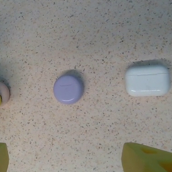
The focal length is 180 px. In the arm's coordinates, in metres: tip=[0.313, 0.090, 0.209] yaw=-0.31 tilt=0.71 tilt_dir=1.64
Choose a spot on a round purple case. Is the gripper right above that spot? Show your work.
Round purple case: pixel (68, 88)
Where the gripper would land: (103, 130)
Error right in the picture ~ -0.049 m
Error up in the picture ~ 0.066 m
Picture right, in the arm's axes = (cos(yaw), sin(yaw)) = (cos(-0.31), sin(-0.31)) = (0.952, -0.305)
Picture up, in the arm's axes = (-sin(yaw), cos(yaw)) = (0.305, 0.952)
Move = error right * picture right + error up * picture up = -0.049 * (0.952, -0.305) + 0.066 * (0.305, 0.952) = (-0.027, 0.078) m
Goal = tip + move = (0.313, 0.090) + (-0.027, 0.078) = (0.286, 0.168) m
Length of the move = sqrt((-0.027)**2 + 0.078**2) = 0.083 m
Lined up (within 0.02 m)? 0.083 >= 0.02, so no
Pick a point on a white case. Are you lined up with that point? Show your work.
White case: pixel (147, 79)
Where the gripper would land: (103, 130)
Error right in the picture ~ 0.067 m
Error up in the picture ~ 0.071 m
Picture right, in the arm's axes = (cos(yaw), sin(yaw)) = (cos(-0.31), sin(-0.31)) = (0.952, -0.305)
Picture up, in the arm's axes = (-sin(yaw), cos(yaw)) = (0.305, 0.952)
Move = error right * picture right + error up * picture up = 0.067 * (0.952, -0.305) + 0.071 * (0.305, 0.952) = (0.085, 0.047) m
Goal = tip + move = (0.313, 0.090) + (0.085, 0.047) = (0.398, 0.137) m
Length of the move = sqrt(0.085**2 + 0.047**2) = 0.097 m
Lined up (within 0.02 m)? 0.097 >= 0.02, so no
